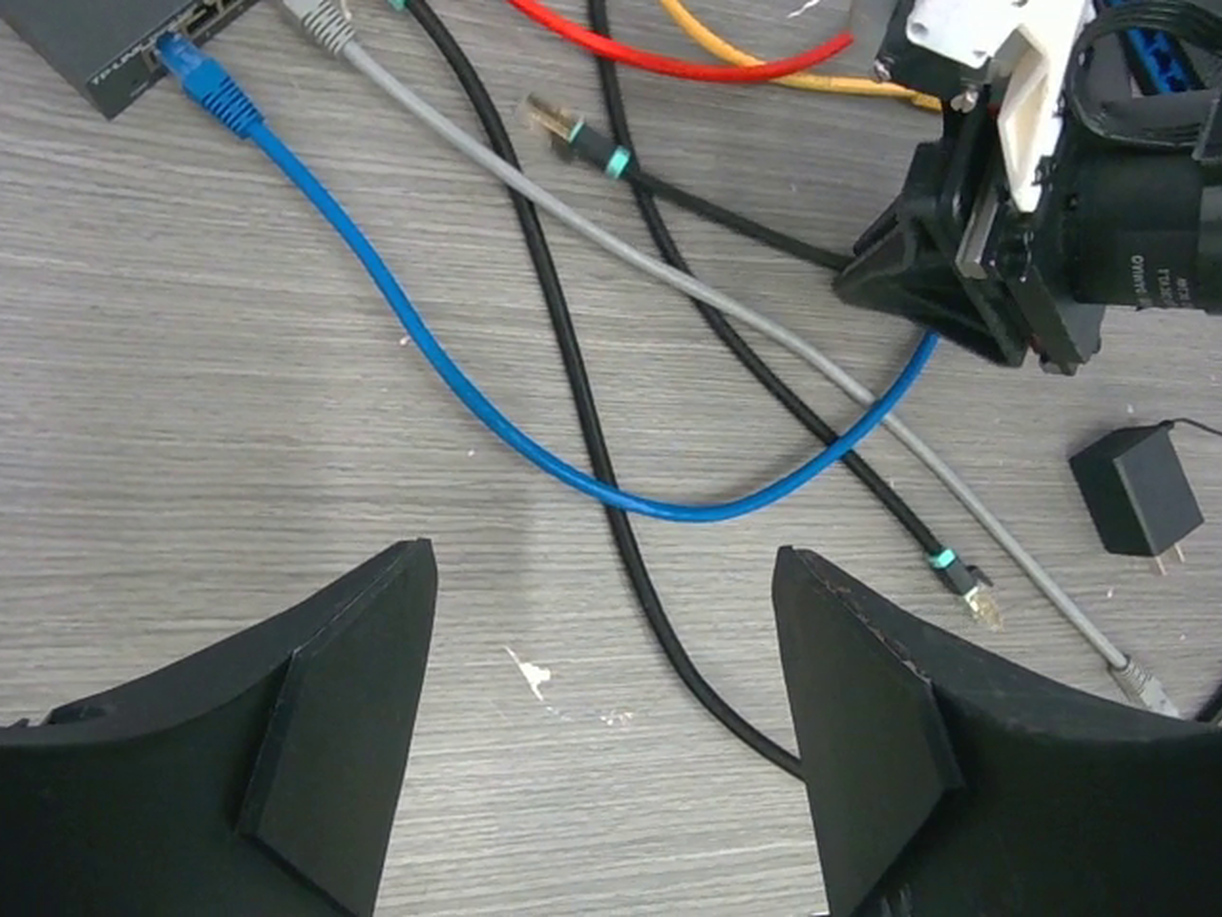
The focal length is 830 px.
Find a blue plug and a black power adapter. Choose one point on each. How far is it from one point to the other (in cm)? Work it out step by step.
Blue plug: pixel (199, 81), depth ≈ 25.7 cm
Black power adapter: pixel (1138, 493), depth ≈ 35.2 cm
Offset across the image ≈ 38.0 cm
Depth offset = 35.2 - 25.7 = 9.5 cm
Straight-line distance = sqrt(offset across the image^2 + depth offset^2) = sqrt(38.0^2 + 9.5^2) = 39.2 cm
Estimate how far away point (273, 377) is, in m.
0.277
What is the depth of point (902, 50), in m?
0.185
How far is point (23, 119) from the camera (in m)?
0.257
